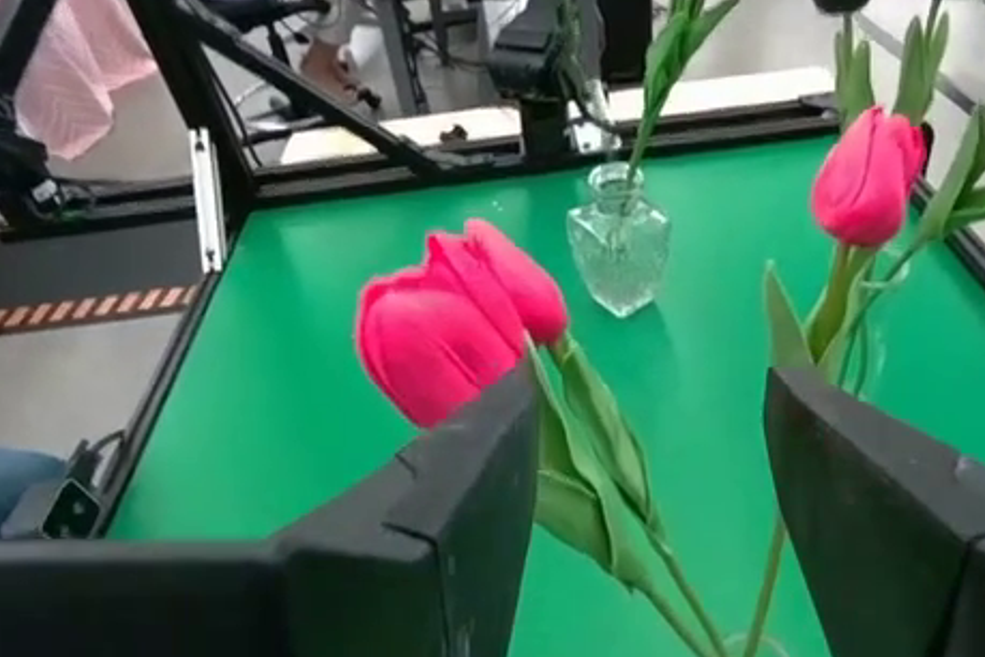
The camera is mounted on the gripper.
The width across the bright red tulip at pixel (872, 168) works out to 2.8 cm.
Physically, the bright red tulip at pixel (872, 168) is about 4.3 cm in length.
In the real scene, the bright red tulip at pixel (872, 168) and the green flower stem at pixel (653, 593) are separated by 16.5 cm, point to point.
